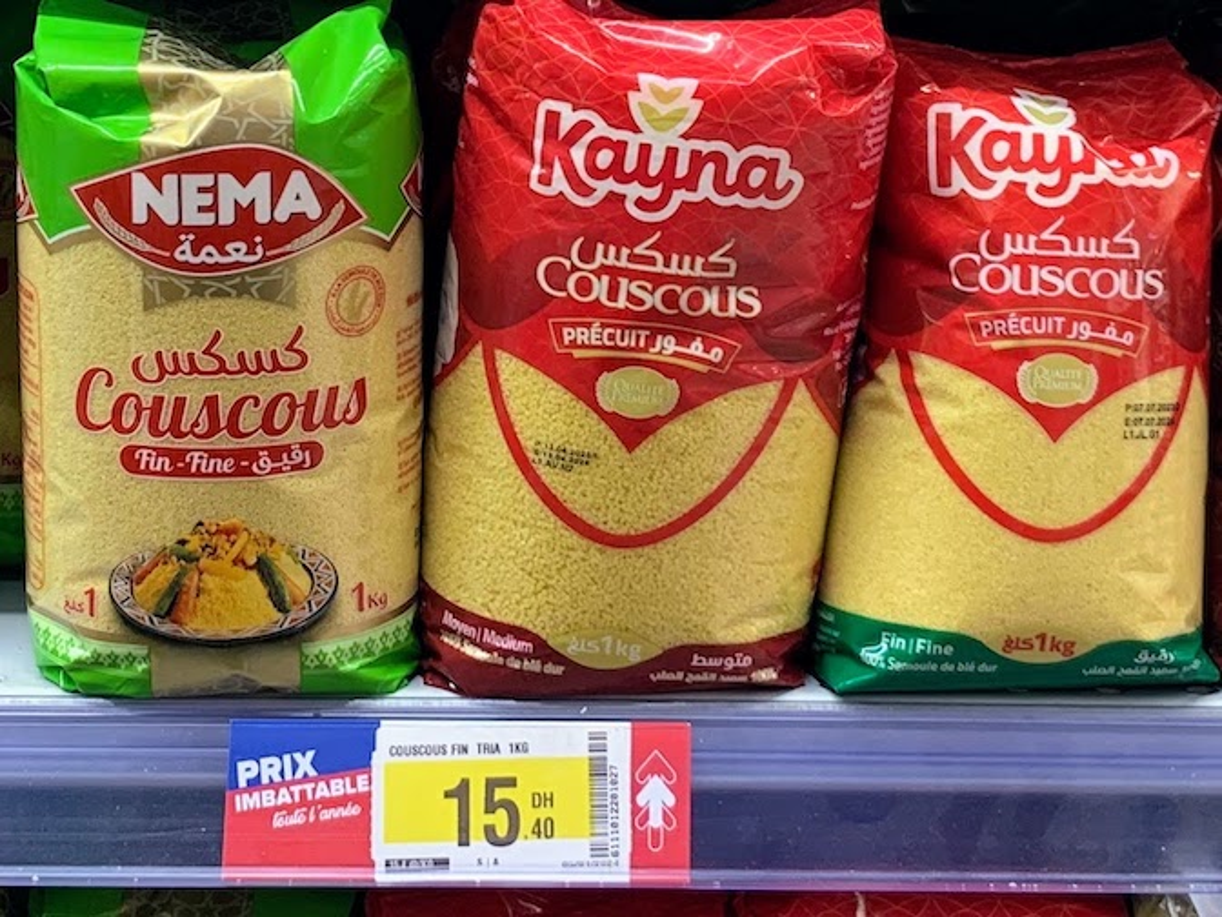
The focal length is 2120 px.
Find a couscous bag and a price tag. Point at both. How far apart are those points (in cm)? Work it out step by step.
Couscous bag: at (1031, 382), depth ≈ 65.5 cm
Price tag: at (530, 799), depth ≈ 64.3 cm
Difference across the image ≈ 20.0 cm
Depth difference = 65.5 - 64.3 = 1.2 cm
Total distance = √(difference across the image² + depth difference²) = √(20.0² + 1.2²) = 20.0 cm
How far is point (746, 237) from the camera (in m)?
0.634
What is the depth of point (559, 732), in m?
0.646
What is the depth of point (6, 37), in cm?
69.2
